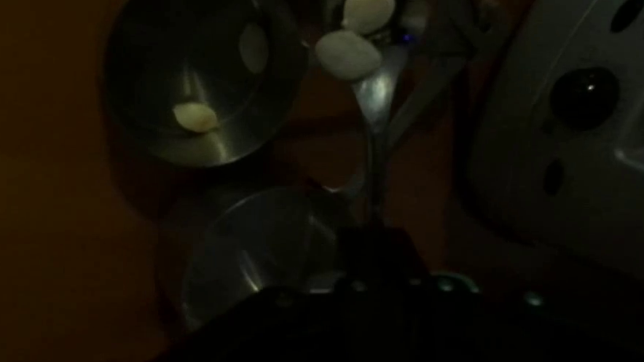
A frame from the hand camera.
Distance from camera: which is greater, the point at (x=44, y=143) or the point at (x=44, y=332)? The point at (x=44, y=332).
Check whether the camera can see a metal spoon. Yes.
Would the point at (x=626, y=202) be more than 40 centimetres from the camera in this shot? No.
Check which of the pale seeds seen at (x=349, y=55) and the point at (x=239, y=120) is farther from the camera. It may not be in the frame, in which case answer 'can't see it'. The point at (x=239, y=120).
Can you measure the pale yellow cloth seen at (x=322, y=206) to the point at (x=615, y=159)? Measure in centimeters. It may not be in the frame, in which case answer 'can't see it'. can't see it
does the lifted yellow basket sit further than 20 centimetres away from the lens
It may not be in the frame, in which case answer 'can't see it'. can't see it
